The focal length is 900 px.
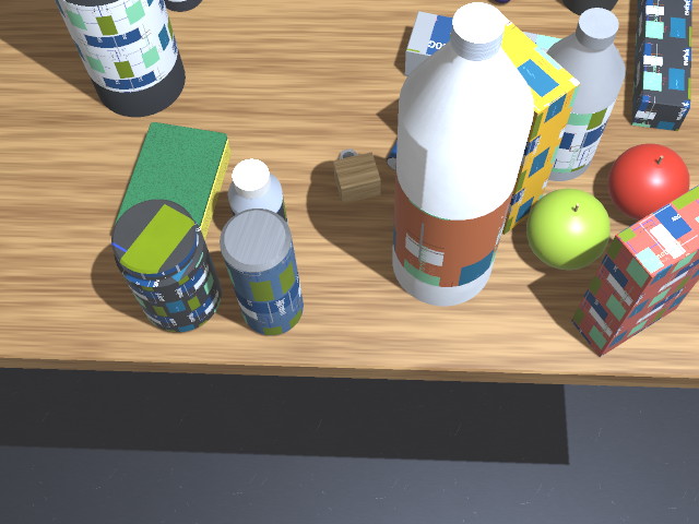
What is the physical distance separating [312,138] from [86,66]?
8.53 inches

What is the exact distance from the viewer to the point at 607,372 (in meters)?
0.75

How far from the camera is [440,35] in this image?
2.821 feet

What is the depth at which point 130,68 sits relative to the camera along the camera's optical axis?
80.9 centimetres

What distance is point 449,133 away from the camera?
22.13 inches

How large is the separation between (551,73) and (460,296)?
0.675 ft

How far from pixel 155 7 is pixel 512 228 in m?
0.37

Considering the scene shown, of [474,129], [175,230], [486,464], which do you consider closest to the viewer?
[474,129]

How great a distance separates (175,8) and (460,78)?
0.48 meters

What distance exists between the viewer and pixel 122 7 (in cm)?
74.4

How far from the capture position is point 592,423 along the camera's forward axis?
61.14 inches

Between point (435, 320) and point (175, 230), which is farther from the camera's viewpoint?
point (435, 320)

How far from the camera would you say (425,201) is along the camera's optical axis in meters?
0.63

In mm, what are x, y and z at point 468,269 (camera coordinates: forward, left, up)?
(718, -94, -6)

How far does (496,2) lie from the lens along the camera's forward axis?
0.93 m

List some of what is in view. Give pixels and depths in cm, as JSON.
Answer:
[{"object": "sponge", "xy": [180, 170], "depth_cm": 80.9}, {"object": "jar", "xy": [166, 264], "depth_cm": 67.1}, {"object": "box", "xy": [642, 275], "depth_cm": 62.3}, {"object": "block", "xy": [357, 177], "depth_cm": 80.7}]

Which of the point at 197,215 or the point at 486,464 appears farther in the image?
the point at 486,464

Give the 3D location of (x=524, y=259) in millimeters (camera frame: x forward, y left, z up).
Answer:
(797, -155, 2)
